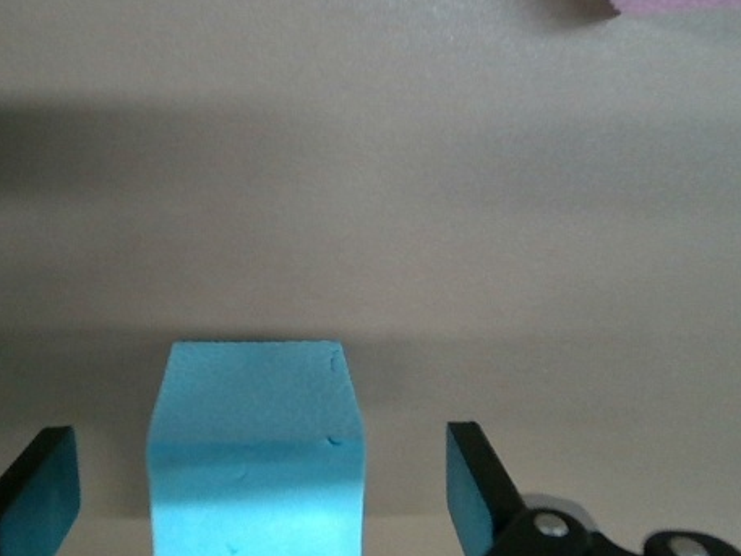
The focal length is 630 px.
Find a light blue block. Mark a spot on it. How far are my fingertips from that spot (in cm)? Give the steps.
Where the fingertips would meet: at (264, 431), depth ≈ 16.4 cm
Light blue block: at (256, 451), depth ≈ 15.6 cm
Forward = object depth − fingertip depth = 15.6 − 16.4 = -0.8 cm
Right of the fingertips ≈ -0.1 cm
Down from the fingertips ≈ 0.2 cm
Total distance = √(forward² + right² + down²) = √((-0.8)² + (-0.1)² + 0.2²) = 0.8 cm
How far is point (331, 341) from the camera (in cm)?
21.8
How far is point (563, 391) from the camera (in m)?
0.23
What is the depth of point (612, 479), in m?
0.24
